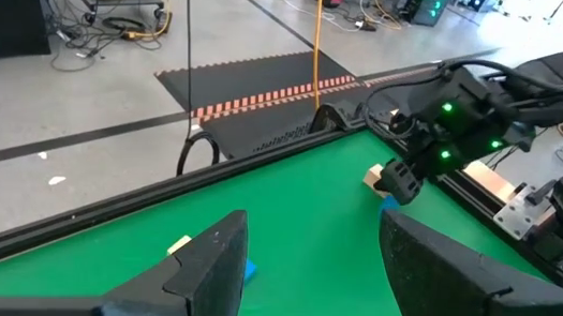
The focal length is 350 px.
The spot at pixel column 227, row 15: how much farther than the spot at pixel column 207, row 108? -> About 115 cm.
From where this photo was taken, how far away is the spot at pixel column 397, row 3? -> About 433 cm.
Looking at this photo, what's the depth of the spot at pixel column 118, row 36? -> About 245 cm.
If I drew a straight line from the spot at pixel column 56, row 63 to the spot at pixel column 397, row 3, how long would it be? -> About 383 cm.
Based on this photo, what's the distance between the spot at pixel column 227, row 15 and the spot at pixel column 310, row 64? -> About 98 cm.
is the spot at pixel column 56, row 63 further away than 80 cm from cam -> Yes.
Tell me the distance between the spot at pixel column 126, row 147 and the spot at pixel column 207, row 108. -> About 55 cm.
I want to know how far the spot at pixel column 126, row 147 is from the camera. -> About 170 cm.
